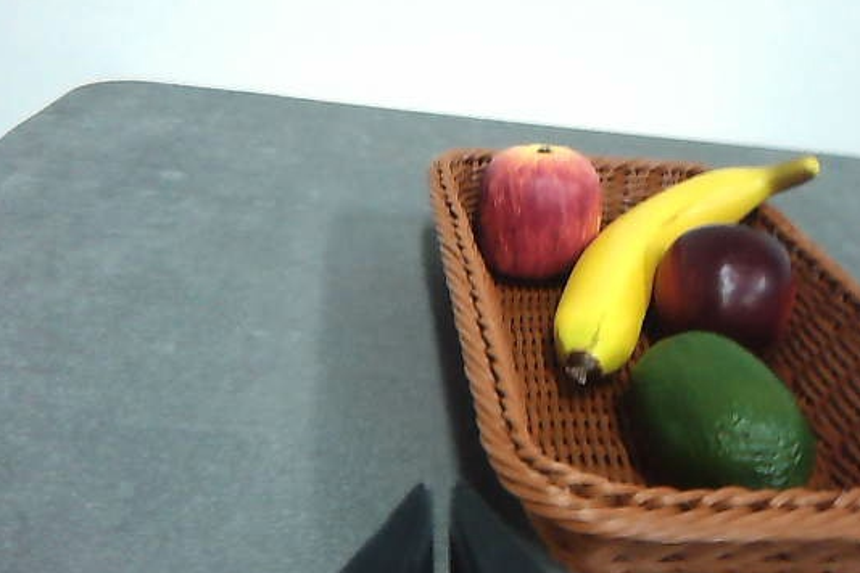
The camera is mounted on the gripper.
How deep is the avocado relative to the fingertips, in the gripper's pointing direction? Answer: About 127 mm.
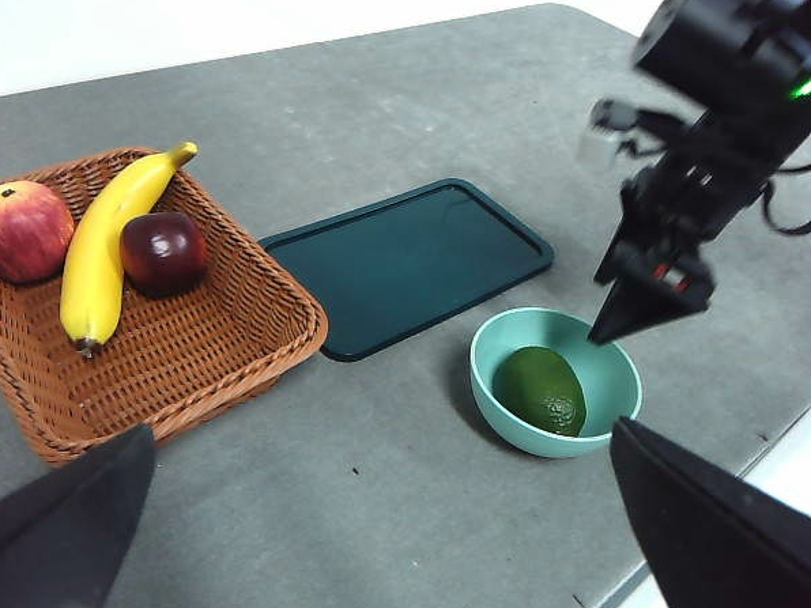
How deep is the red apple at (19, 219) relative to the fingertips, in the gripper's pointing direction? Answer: About 347 mm.
